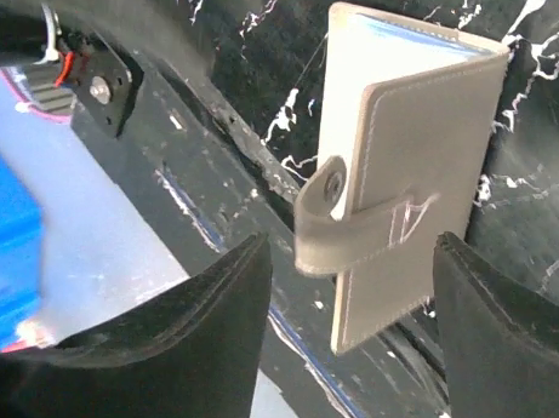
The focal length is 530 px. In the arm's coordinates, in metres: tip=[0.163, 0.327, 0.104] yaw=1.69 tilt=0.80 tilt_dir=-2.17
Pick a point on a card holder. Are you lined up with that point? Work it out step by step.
Card holder: pixel (404, 185)
Spot straight below the gripper: (431, 188)
Error right in the picture ≈ -0.005 m
Error up in the picture ≈ 0.004 m
Picture right, in the arm's axes = (cos(yaw), sin(yaw)) = (cos(1.69), sin(1.69)) = (-0.119, 0.993)
Picture up, in the arm's axes = (-sin(yaw), cos(yaw)) = (-0.993, -0.119)
Move = error right * picture right + error up * picture up = -0.005 * (-0.119, 0.993) + 0.004 * (-0.993, -0.119) = (-0.003, -0.005) m
New position = tip + move = (0.163, 0.327) + (-0.003, -0.005) = (0.160, 0.322) m
Length of the move = sqrt((-0.003)^2 + (-0.005)^2) = 0.006 m
Lined up (within 0.02 m)? 0.006 < 0.02, so yes
